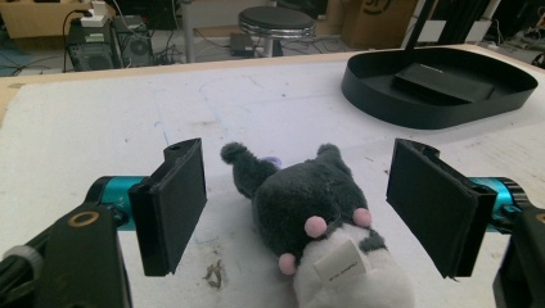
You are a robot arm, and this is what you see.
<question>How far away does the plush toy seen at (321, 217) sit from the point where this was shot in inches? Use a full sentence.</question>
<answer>In camera coordinates, the plush toy seen at (321, 217) has a depth of 5.5 inches.</answer>
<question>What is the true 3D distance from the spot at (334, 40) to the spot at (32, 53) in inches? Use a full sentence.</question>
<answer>Measured point to point, the spot at (334, 40) and the spot at (32, 53) are 89.9 inches apart.</answer>
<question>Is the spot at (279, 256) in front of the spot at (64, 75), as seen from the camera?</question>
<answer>yes</answer>
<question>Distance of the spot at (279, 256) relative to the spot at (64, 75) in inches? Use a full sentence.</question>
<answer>The segment joining the spot at (64, 75) and the spot at (279, 256) has a length of 13.9 inches.</answer>
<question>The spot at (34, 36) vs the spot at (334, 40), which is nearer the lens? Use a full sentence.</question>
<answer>Out of the spot at (34, 36) and the spot at (334, 40), closest to the camera is the spot at (34, 36).</answer>
